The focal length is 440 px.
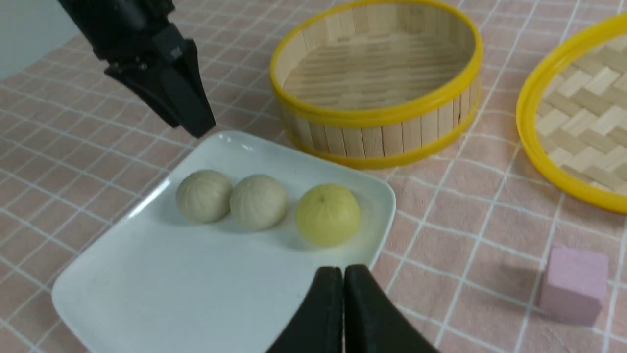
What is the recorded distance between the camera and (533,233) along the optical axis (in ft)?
1.195

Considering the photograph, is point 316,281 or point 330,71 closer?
point 316,281

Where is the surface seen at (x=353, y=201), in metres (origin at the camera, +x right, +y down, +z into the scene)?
(0.026, 0.014, 0.374)

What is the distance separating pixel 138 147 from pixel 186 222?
0.181 meters

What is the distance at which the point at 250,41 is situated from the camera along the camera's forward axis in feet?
2.278

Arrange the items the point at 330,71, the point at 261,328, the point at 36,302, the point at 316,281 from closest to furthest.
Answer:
the point at 316,281 < the point at 261,328 < the point at 36,302 < the point at 330,71

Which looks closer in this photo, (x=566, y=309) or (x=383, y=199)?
(x=566, y=309)

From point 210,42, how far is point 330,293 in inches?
27.41

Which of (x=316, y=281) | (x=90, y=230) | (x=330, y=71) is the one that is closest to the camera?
(x=316, y=281)

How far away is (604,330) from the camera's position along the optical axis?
0.302 m

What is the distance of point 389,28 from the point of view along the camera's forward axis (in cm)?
57.4

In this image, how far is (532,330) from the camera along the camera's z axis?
0.312m

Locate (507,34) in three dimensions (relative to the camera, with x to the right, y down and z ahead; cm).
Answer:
(23.6, -19.2, 57.1)

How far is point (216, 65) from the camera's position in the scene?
0.662m

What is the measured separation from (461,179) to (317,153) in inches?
5.74

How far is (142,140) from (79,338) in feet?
0.923

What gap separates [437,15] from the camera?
20.59 inches

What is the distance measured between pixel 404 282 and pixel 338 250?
6.0 cm

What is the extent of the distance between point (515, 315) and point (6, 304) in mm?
451

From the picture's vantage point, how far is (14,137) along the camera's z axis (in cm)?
64.1

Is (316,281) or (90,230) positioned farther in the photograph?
(90,230)

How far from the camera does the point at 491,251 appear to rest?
36.1 cm

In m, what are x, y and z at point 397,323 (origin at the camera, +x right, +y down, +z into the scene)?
(0.014, 0.027, 0.085)
